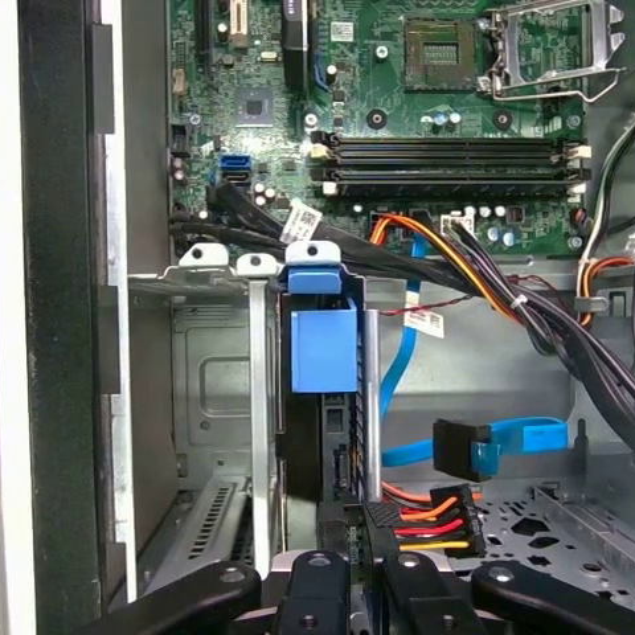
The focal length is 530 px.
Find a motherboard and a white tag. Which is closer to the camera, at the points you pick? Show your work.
Motherboard: pixel (343, 106), depth ≈ 30.8 cm
White tag: pixel (302, 224), depth ≈ 23.7 cm
Compare the depths: 23.7 < 30.8
Answer: white tag
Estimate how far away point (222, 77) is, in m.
0.304
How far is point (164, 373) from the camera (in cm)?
29.2
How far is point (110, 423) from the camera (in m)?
0.155
